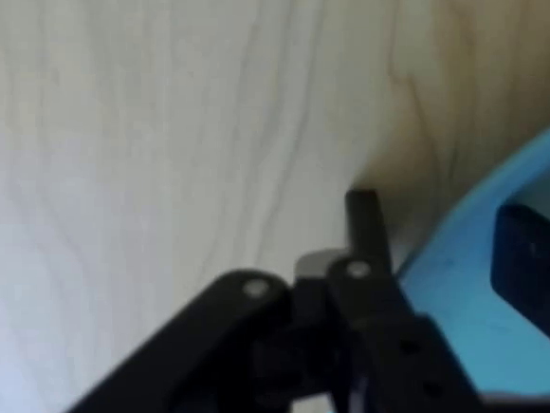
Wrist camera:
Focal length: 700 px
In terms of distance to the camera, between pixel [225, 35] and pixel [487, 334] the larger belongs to pixel [487, 334].
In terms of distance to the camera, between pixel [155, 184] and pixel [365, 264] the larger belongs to pixel [155, 184].
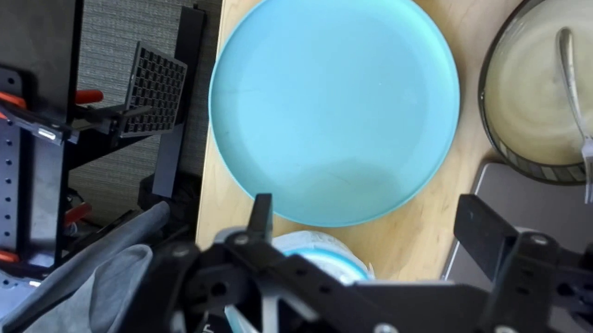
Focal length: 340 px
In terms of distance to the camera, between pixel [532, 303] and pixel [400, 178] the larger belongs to pixel [400, 178].
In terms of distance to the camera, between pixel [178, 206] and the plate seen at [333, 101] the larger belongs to pixel [178, 206].
